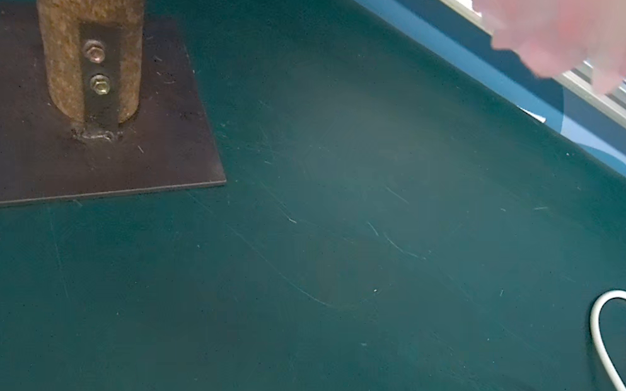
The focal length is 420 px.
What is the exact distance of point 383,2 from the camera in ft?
1.540

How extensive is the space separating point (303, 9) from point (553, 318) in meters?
0.353

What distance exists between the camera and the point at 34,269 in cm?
23.2

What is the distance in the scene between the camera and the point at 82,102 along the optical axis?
0.852ft

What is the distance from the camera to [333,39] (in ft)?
1.373

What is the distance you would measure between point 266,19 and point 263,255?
21.2cm

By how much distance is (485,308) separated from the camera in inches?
13.31

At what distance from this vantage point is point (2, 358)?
208mm

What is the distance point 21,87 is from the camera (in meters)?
0.276

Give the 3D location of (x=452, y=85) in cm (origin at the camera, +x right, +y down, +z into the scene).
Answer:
(15.0, -10.6, 46.3)

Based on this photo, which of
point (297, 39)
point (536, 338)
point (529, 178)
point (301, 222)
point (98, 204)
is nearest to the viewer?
point (98, 204)

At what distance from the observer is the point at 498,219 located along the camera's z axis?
396mm

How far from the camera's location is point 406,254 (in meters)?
0.334

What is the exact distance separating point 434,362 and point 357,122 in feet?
0.653

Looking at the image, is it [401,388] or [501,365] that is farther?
[501,365]

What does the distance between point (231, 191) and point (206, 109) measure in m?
0.065

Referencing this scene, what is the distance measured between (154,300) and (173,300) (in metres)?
0.010

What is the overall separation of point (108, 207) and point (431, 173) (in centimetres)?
26.5

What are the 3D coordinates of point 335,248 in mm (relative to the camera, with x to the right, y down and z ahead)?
(17, 39, 310)

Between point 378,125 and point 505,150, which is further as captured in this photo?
point 505,150

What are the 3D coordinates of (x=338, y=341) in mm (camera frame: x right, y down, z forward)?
(17, 94, 276)

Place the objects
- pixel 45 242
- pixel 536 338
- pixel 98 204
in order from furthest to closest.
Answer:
pixel 536 338 > pixel 98 204 > pixel 45 242

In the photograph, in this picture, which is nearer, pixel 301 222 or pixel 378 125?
pixel 301 222
